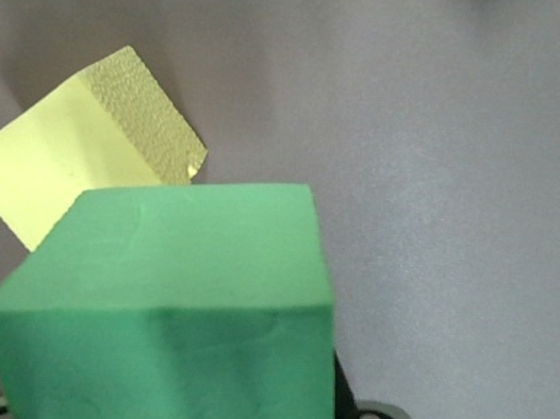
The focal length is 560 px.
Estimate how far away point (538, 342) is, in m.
0.275
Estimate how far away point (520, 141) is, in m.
0.241
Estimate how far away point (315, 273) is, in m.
0.100
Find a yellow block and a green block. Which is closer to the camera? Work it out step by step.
Yellow block: pixel (80, 160), depth ~ 20.0 cm
Green block: pixel (166, 348), depth ~ 9.4 cm
Comparison: 9.4 < 20.0
Closer to the camera: green block
